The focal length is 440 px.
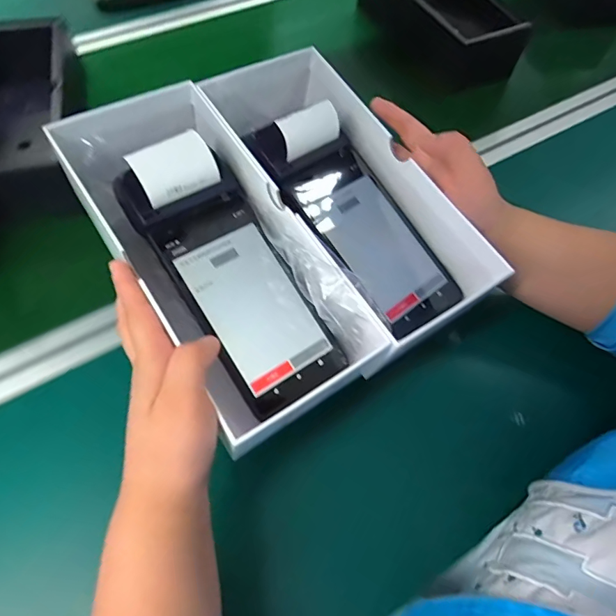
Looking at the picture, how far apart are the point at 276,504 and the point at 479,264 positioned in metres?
0.24

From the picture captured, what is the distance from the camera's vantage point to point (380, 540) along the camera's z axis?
0.33 metres

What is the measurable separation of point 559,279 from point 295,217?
0.745ft

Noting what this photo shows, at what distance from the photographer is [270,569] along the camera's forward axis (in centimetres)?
31.8

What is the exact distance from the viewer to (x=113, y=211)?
357mm

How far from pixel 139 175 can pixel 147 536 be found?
0.23m

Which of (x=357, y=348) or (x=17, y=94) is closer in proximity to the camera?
(x=357, y=348)

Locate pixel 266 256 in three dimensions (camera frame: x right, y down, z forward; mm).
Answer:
(-33, -41, 352)

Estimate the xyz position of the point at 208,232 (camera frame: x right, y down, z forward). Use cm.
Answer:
(-7.5, -5.7, 33.0)

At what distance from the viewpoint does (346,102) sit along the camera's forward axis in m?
0.38

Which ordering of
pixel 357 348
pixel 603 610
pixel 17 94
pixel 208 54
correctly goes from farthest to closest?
1. pixel 208 54
2. pixel 17 94
3. pixel 357 348
4. pixel 603 610

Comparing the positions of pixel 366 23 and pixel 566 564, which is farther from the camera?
pixel 366 23

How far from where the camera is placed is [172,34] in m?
0.65

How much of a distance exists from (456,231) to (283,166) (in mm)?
147

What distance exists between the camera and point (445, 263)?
379 millimetres

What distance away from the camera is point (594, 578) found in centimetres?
22.5

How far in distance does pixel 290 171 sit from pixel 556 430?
1.055 ft

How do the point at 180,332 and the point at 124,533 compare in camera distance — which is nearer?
the point at 124,533

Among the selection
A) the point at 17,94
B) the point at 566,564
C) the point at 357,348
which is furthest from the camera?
the point at 17,94

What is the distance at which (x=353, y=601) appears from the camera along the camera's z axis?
0.31m

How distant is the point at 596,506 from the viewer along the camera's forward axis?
9.83 inches

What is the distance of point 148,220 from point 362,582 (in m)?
0.30

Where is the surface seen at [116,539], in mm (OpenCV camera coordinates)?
(-100, 121, 229)
